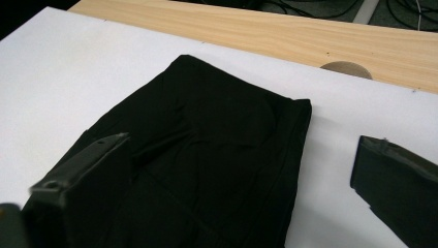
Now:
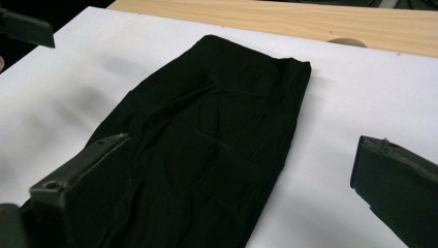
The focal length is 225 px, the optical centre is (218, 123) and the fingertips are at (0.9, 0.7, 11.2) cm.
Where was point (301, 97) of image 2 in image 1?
[301, 150]
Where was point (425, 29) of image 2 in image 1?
[434, 55]
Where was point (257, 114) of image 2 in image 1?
[248, 173]
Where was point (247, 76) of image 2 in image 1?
[233, 116]
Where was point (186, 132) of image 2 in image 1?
[157, 195]
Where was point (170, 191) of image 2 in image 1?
out of view
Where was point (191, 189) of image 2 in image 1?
out of view
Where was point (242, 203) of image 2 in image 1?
out of view
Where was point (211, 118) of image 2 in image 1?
[188, 177]
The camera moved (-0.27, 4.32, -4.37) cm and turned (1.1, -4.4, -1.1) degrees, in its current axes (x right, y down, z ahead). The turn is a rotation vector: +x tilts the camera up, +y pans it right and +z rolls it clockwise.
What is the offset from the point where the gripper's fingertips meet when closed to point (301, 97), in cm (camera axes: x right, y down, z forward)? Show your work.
Match in image 1: (301, 150)
Lens distortion: small
Without the rotation = (301, 150) rotated by (-1.1, 4.4, 1.1) degrees = (321, 157)
Disparity in y = 157 − 97 = 60 px
Pixels from centre = 157 − 123 = 34 px
Depth = (focal length × move down − pixels from centre × move ahead) / disparity = (225 × 4.32 − 34 × (-4.37)) / 60 = (972 − (-148.58)) / 60 = 1120.58 / 60 = 18.7 cm
Right of the camera = (x − centre x) × depth / focal length = (301 − 218) × 18.7 / 225 = 6.9 cm
Down from the camera = (y − centre y) × depth / focal length = (97 − 123) × 18.7 / 225 = -2.2 cm
From the fingertips = (right, down, depth) − fingertips = (6.9, -2.2, 18.7) − (0.9, 0.7, 11.2) = (6.0, -2.9, 7.5) cm
Between the fingers? no
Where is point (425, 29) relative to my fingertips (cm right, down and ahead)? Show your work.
Match in image 1: (434, 55)
Lens distortion: small
Without the rotation = (434, 55) rotated by (-1.1, 4.4, 1.1) degrees = (470, 59)
Disparity in x = 470 − 425 = 45 px
Pixels from centre = 470 − 218 = 252 px
Depth = (focal length × move right − pixels from centre × move ahead) / disparity = (225 × (-0.27) − 252 × (-4.37)) / 45 = (-60.75 − (-1101.24)) / 45 = 1040.49 / 45 = 23.1 cm
Right of the camera ≈ 21.3 cm
Down from the camera ≈ -9.8 cm
From the fingertips = (right, down, depth) − fingertips = (21.3, -9.8, 23.1) − (0.9, 0.7, 11.2) = (20.4, -10.5, 11.9) cm
Between the fingers? no
